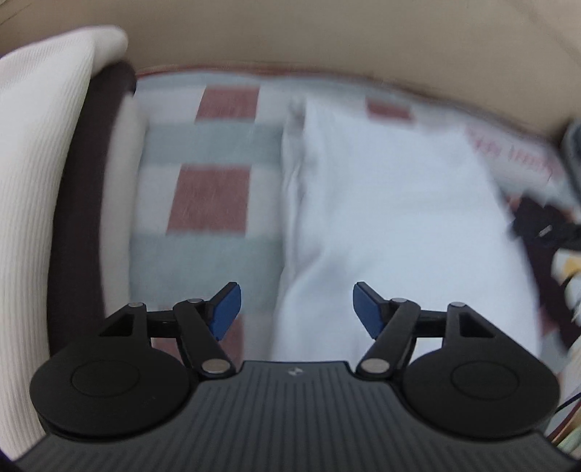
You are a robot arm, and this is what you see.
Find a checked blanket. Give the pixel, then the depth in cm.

[207, 203], 23 centimeters

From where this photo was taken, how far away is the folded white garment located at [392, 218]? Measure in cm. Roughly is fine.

24

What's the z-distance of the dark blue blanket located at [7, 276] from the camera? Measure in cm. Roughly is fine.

No dark blue blanket visible.

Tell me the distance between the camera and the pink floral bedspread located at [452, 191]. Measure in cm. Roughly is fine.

Pink floral bedspread not visible.

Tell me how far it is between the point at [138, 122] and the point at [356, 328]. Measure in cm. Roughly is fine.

27

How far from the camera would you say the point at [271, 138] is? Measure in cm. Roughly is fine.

27

